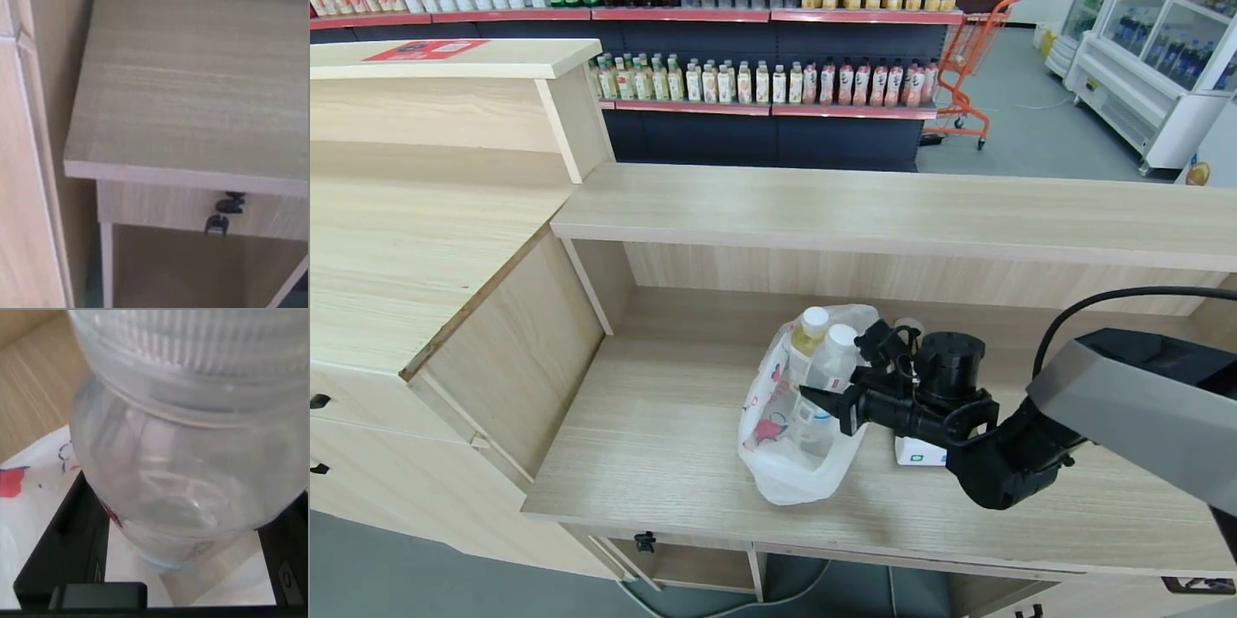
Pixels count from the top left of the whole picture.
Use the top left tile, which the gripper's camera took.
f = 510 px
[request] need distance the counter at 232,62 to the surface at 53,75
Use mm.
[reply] Close to 201 mm.
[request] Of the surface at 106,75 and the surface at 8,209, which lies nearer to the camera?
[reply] That's the surface at 106,75.
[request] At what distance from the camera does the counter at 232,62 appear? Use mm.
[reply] 593 mm, roughly.
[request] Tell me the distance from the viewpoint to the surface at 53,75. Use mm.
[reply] Estimated at 542 mm.
